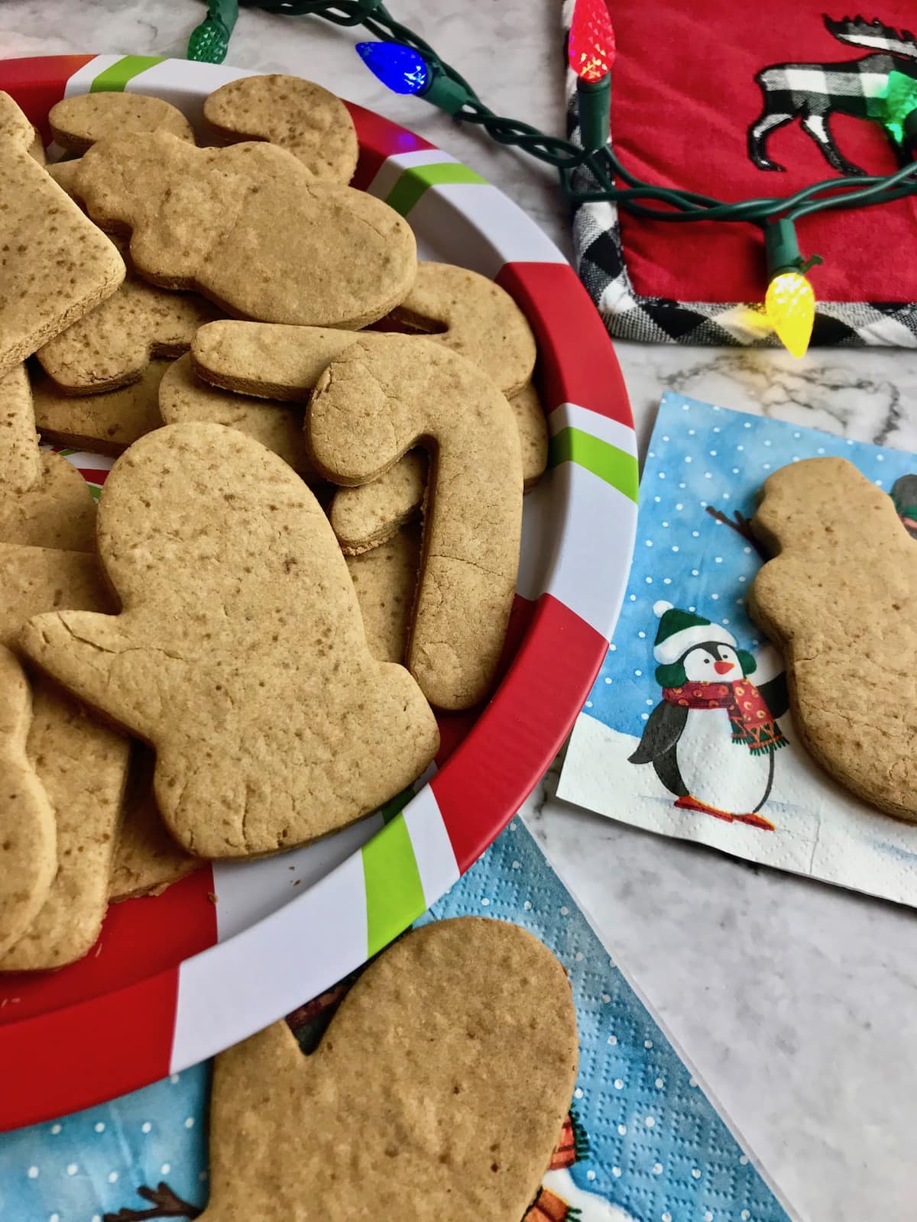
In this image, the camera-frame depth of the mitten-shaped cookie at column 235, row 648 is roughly 26.9cm.
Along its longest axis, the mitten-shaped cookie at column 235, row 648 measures 8.2cm.
